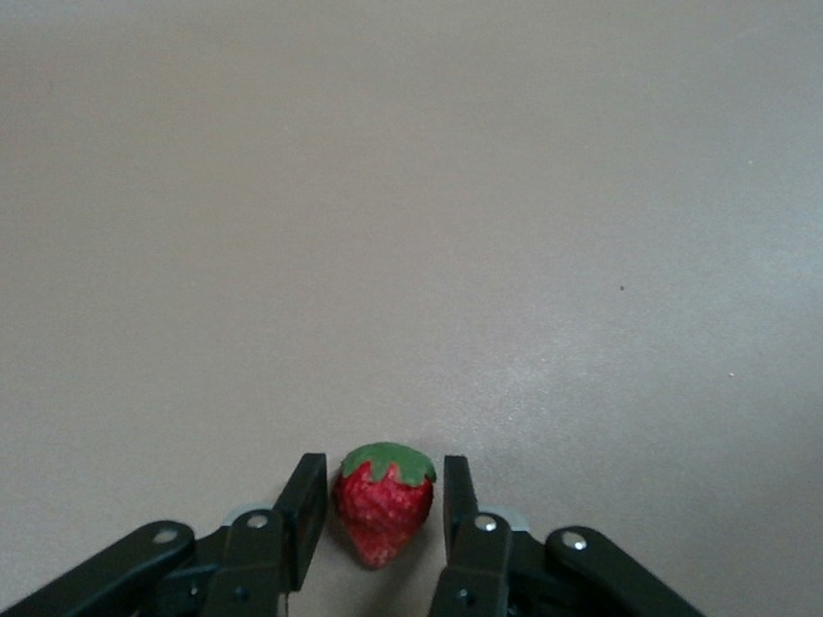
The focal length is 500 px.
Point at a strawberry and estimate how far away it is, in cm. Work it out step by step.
Position in the image: (382, 499)
Opposite edges: (361, 560), (399, 445)
Span in the image = √((399 − 361)² + (560 − 445)²) = 121 px
Physical span ≈ 3.6 cm
Depth = focal length × physical span ÷ span in the image = 500 × 3.6 ÷ 121 = 14.9 cm
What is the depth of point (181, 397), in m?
0.171
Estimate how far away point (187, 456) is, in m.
0.163
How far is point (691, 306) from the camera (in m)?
0.220
